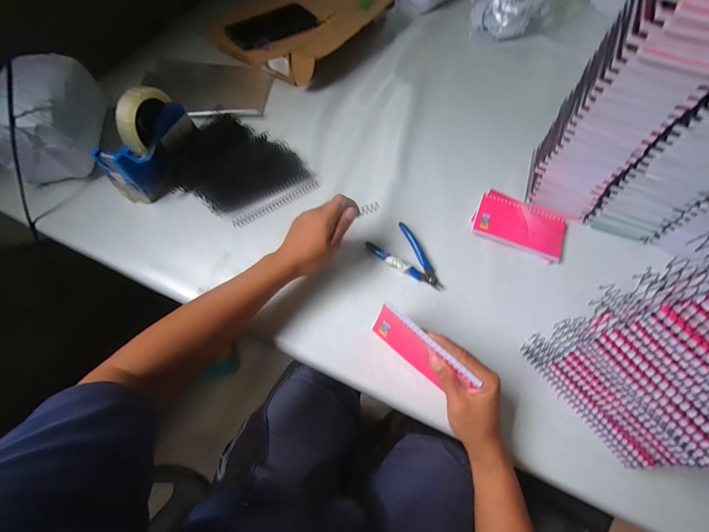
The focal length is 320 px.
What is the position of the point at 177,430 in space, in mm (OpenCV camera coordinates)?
(-591, 551, 1058)

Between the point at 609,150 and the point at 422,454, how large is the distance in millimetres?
495

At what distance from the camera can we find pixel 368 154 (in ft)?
1.839

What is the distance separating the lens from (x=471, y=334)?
1.409 feet

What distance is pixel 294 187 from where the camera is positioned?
1.753 ft

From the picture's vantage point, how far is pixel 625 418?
0.328m

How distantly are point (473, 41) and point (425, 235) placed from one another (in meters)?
0.544

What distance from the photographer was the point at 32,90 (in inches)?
17.92

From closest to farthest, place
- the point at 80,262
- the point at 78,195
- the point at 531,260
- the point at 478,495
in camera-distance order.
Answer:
the point at 478,495, the point at 531,260, the point at 78,195, the point at 80,262

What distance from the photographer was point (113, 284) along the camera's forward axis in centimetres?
93.7

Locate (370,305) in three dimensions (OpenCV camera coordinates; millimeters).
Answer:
(23, 56, 441)

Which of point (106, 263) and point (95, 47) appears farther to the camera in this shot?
point (95, 47)

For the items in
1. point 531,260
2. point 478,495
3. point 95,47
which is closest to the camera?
point 478,495

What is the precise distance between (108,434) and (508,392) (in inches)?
15.89

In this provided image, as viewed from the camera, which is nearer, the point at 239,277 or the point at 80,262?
the point at 239,277

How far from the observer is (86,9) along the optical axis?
0.648 metres

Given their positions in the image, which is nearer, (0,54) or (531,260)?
(531,260)

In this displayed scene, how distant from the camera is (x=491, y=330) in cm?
43.1

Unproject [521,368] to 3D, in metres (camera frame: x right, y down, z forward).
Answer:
(0.214, 0.130, 0.404)

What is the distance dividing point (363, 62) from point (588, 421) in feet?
2.371

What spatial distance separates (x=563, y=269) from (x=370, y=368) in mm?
320

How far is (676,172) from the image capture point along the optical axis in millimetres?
390

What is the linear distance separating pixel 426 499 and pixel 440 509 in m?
0.020
